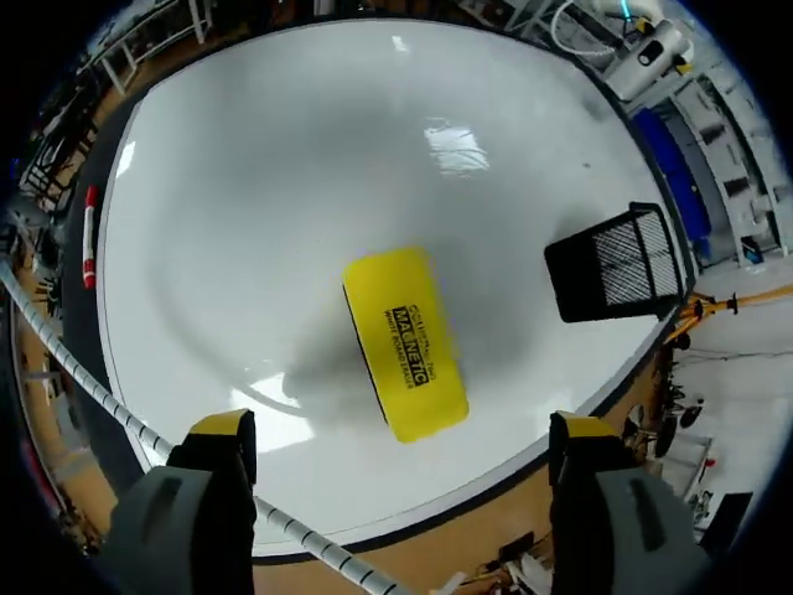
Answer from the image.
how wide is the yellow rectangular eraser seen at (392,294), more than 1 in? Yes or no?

Yes

